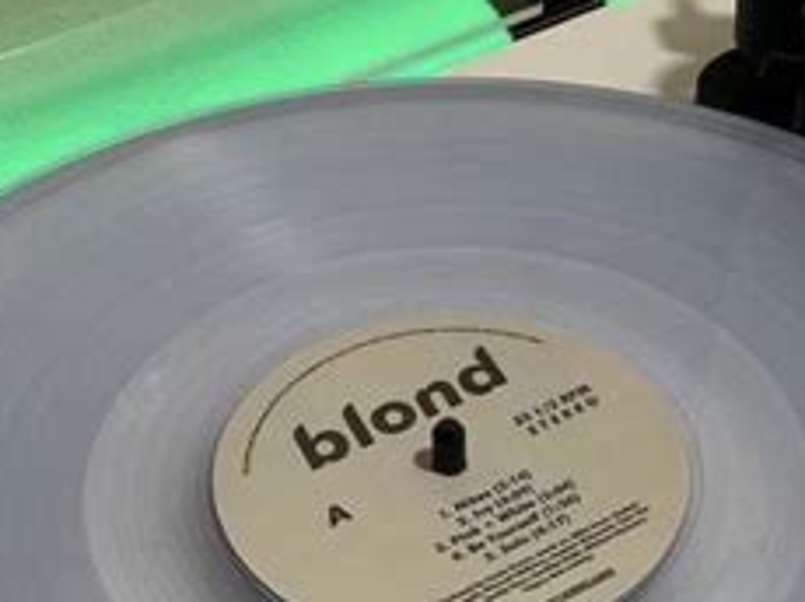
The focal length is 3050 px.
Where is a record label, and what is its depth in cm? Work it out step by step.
Location: (453, 484)
Edges: (215, 488), (687, 477)
Size in pixels = √((687 - 215)² + (488 - 477)²) = 472 px
Actual size ≈ 10.0 cm
Distance from the camera = focal length · actual size / size in pixels = 3050 · 10.0 / 472 = 64.6 cm
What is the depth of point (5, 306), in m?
0.678
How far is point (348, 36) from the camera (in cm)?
84.8
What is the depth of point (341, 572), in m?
0.625
